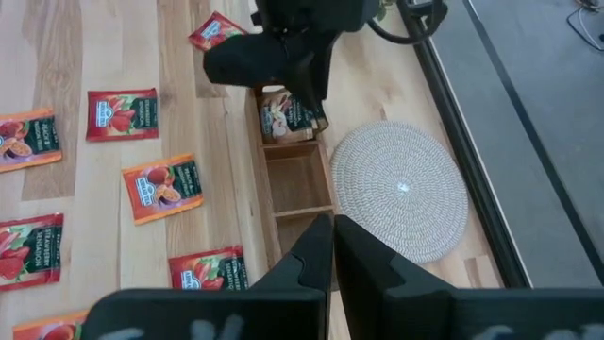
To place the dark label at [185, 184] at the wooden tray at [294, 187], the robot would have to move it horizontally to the right in the image.
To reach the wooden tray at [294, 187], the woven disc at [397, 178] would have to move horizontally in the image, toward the left.
